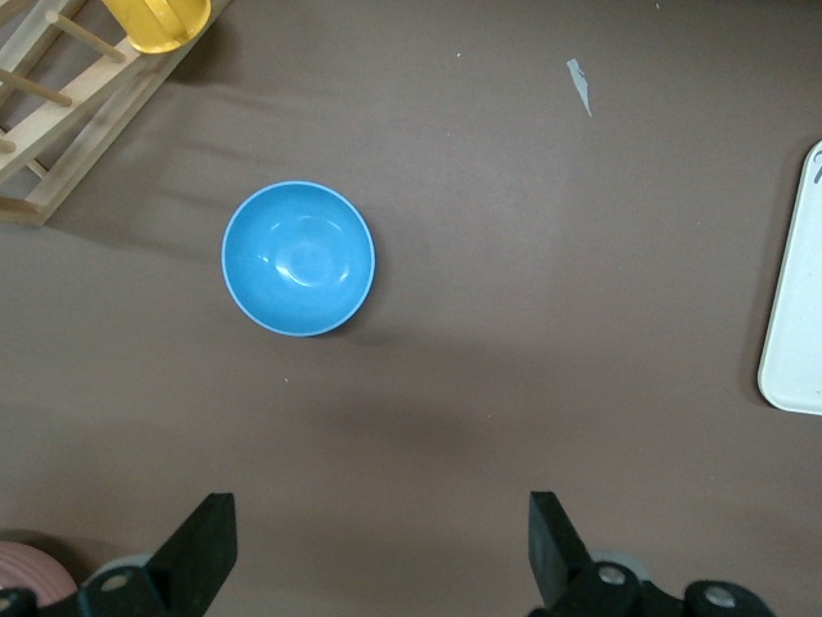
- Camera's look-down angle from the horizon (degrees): 84 deg
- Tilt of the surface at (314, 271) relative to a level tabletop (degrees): 2 deg
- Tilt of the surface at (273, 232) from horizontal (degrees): 34 deg
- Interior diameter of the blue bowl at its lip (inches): 5 inches
